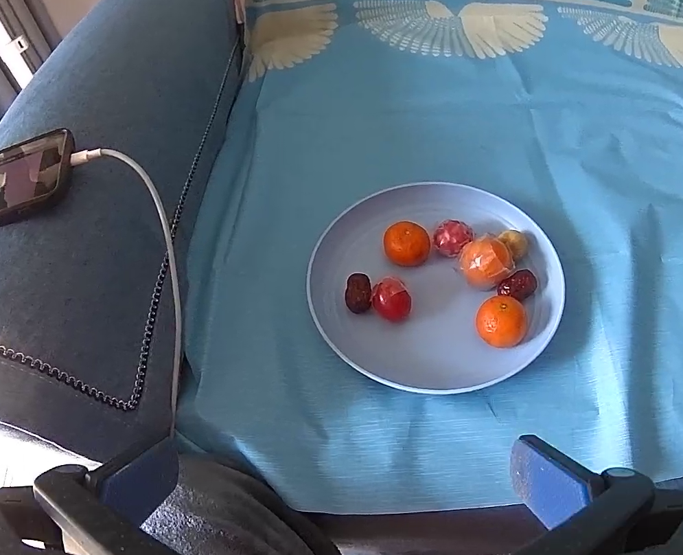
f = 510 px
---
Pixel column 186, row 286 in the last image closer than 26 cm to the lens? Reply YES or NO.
NO
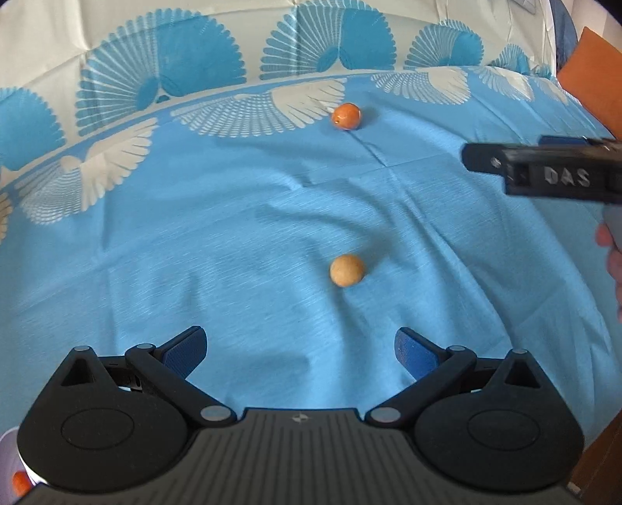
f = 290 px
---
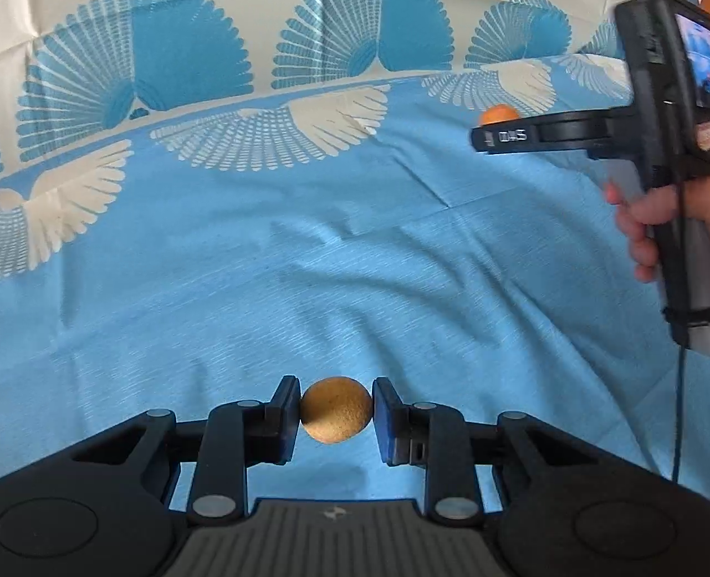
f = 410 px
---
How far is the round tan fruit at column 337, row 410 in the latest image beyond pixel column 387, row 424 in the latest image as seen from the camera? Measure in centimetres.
2.3 cm more distance.
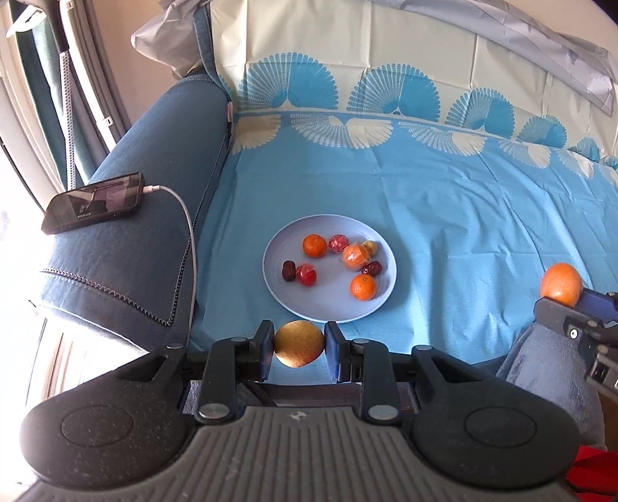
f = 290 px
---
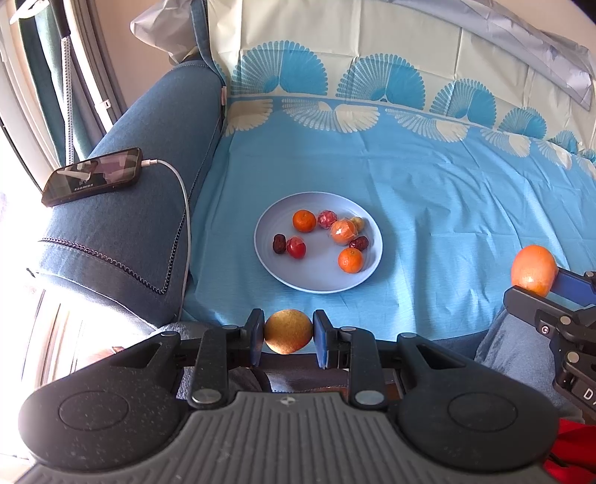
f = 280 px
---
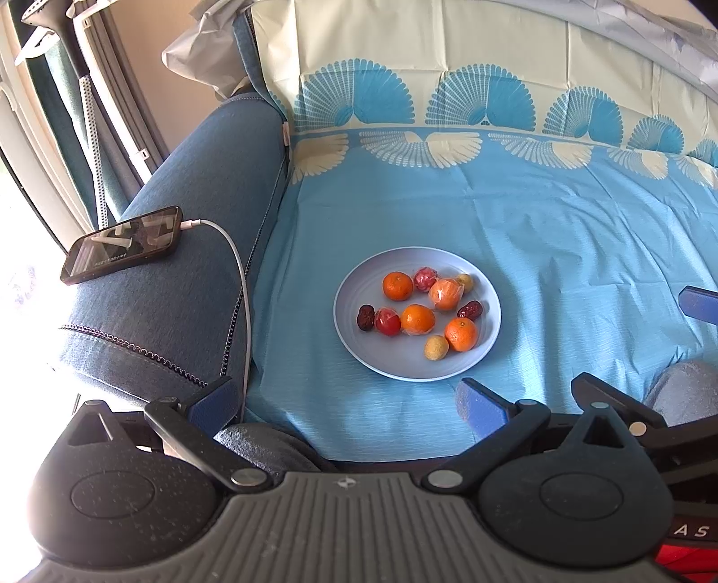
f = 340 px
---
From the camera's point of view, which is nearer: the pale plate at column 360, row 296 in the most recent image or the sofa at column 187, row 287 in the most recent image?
Looks like the sofa.
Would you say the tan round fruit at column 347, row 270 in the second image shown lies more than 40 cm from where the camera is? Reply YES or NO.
NO
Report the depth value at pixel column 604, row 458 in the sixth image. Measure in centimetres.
The camera is 5.4 cm from pixel column 604, row 458 in the sixth image.
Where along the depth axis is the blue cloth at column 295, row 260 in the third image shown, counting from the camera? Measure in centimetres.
Maybe 29.4 cm.
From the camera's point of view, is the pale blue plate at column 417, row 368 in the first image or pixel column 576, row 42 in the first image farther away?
Pixel column 576, row 42 in the first image, it's more distant.
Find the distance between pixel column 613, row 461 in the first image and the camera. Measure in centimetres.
About 29.9 cm from the camera.
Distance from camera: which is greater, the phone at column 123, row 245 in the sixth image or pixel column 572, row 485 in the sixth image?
The phone at column 123, row 245 in the sixth image is farther.
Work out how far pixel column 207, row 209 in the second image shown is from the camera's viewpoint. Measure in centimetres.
I'd say 27.4 cm.
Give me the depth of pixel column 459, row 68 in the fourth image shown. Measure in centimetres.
That's 58.7 cm.
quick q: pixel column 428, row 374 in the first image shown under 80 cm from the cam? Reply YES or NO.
YES
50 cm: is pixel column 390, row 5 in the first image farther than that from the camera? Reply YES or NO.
YES
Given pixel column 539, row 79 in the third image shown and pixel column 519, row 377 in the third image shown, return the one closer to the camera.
That's pixel column 519, row 377 in the third image shown.
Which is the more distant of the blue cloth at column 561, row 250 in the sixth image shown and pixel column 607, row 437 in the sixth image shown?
The farther one is the blue cloth at column 561, row 250 in the sixth image shown.
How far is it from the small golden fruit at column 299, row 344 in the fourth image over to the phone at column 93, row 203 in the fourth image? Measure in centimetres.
I get 34.4 cm.
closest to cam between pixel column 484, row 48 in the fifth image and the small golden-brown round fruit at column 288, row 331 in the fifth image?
Closer: the small golden-brown round fruit at column 288, row 331 in the fifth image
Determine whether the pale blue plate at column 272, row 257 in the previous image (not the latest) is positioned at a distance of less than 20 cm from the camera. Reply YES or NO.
NO
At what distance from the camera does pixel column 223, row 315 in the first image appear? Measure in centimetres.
It's roughly 39.6 cm from the lens.
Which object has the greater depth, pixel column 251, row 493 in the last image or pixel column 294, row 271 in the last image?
It would be pixel column 294, row 271 in the last image.
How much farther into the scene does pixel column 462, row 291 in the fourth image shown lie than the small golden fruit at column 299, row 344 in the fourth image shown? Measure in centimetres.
27.5 cm more distance.
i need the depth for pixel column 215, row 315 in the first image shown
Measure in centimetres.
It's 39.6 cm away.
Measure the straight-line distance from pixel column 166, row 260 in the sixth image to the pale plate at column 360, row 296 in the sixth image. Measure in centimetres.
Somewhere around 23.5 cm.
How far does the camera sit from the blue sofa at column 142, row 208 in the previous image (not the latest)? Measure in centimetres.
I'd estimate 32.0 cm.
